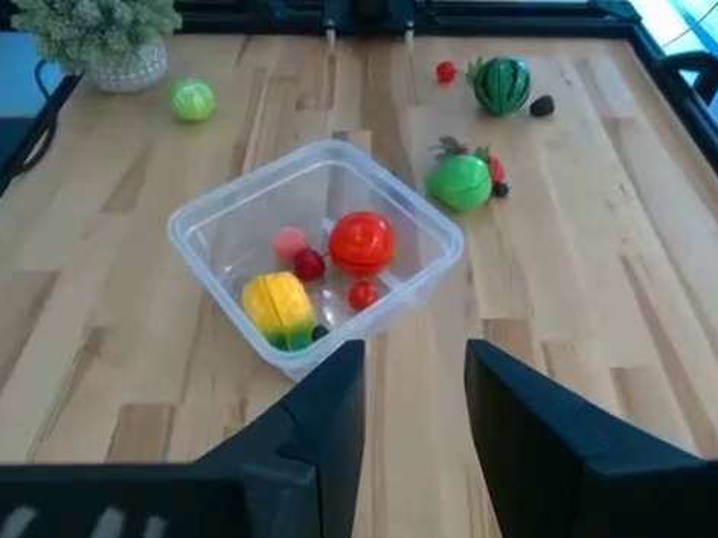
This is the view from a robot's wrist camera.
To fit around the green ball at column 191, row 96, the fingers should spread 0.045 m.
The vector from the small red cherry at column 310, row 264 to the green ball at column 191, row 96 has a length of 0.272 m.
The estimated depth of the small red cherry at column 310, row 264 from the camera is 0.402 m.
